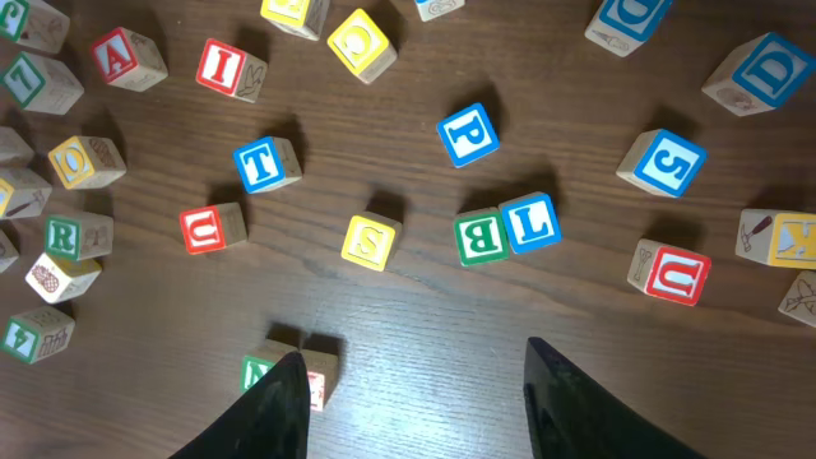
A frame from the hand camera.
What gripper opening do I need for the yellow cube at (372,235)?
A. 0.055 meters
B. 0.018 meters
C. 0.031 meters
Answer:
C. 0.031 meters
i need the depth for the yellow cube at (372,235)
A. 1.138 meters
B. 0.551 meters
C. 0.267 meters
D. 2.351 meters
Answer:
C. 0.267 meters
